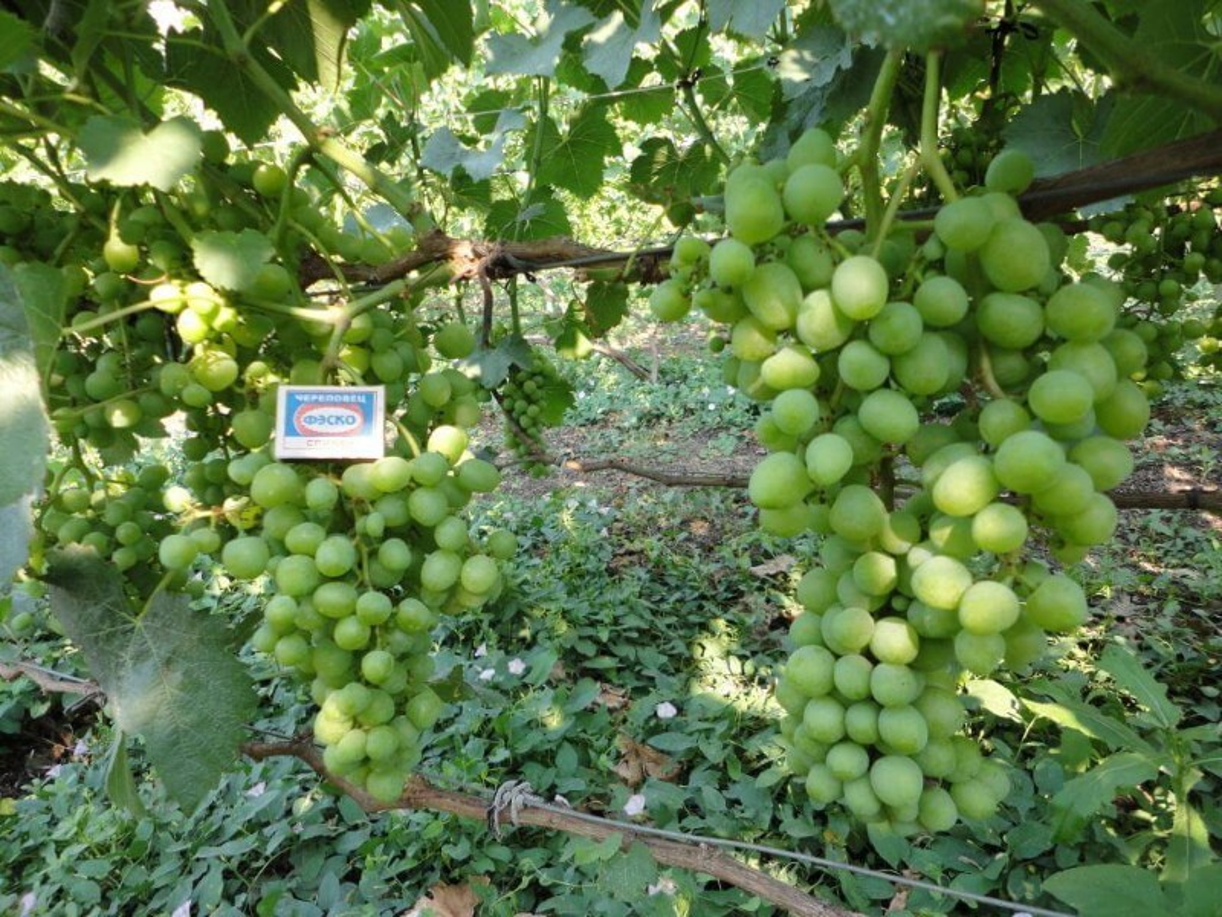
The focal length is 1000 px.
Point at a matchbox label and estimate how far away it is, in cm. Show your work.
Pixel: (330, 422)
Opposite edges: (277, 422), (384, 422)
Apparent size = 384 - 277 = 107 px
Real size ≈ 4.8 cm
Distance = focal length * real size / apparent size = 1000 * 4.8 / 107 = 44.9 cm
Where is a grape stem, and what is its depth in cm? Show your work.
Pixel: (876, 139)
Opposite edges: (866, 234), (889, 51)
Apparent size = sqrt((889 - 866)^2 + (234 - 51)^2) = 184 px
Real size ≈ 6.9 cm
Distance = focal length * real size / apparent size = 1000 * 6.9 / 184 = 37.5 cm
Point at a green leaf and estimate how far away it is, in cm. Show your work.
Pixel: (156, 671)
Opposite edges: (64, 552), (229, 766)
Apparent size = sqrt((229 - 64)^2 + (766 - 552)^2) = 270 px
Real size ≈ 14.2 cm
Distance = focal length * real size / apparent size = 1000 * 14.2 / 270 = 52.6 cm
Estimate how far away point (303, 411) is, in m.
0.455
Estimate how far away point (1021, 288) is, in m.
0.342
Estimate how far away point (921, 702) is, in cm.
39.3
